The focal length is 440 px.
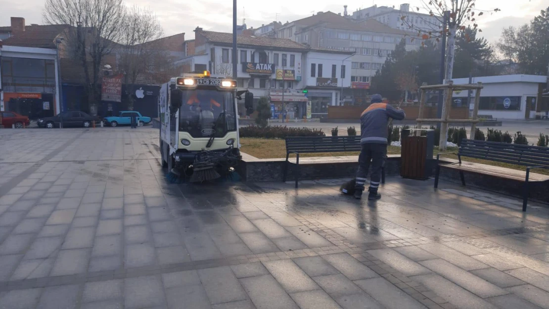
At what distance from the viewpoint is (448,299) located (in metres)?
4.15

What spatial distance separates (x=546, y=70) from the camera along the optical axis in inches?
2419

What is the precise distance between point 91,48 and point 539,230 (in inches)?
1646

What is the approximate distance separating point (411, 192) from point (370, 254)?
13.2 feet

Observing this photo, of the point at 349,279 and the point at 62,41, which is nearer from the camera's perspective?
the point at 349,279

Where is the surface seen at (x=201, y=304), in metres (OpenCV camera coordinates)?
(-0.67, 1.38, 4.06)

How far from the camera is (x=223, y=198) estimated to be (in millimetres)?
8422

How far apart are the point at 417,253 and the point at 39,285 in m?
4.25

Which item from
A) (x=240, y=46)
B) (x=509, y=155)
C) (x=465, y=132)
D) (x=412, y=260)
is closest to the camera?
(x=412, y=260)

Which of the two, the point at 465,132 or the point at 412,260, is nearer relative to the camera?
the point at 412,260

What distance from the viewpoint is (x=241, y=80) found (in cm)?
5816

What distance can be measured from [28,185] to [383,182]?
25.9 feet

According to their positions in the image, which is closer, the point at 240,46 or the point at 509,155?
the point at 509,155

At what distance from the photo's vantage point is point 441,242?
5.86 metres

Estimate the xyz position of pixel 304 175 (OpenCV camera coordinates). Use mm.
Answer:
(715, 488, 10328)

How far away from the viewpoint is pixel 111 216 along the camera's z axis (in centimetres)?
708

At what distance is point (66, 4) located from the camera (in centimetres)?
3788

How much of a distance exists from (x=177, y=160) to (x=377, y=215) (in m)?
4.67

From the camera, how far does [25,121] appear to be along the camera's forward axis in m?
35.9

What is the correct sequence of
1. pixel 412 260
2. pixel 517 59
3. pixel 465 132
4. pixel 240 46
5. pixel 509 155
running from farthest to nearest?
1. pixel 517 59
2. pixel 240 46
3. pixel 465 132
4. pixel 509 155
5. pixel 412 260

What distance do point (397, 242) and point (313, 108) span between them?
57.8 metres

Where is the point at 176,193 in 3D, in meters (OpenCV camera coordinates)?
(-2.00, 0.79, 8.95)

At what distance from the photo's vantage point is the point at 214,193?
29.3 feet
